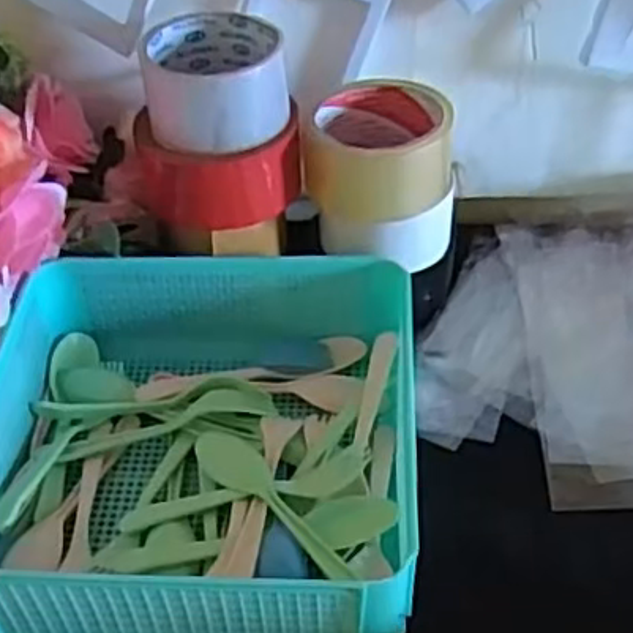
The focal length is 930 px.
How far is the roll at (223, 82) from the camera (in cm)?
57.3
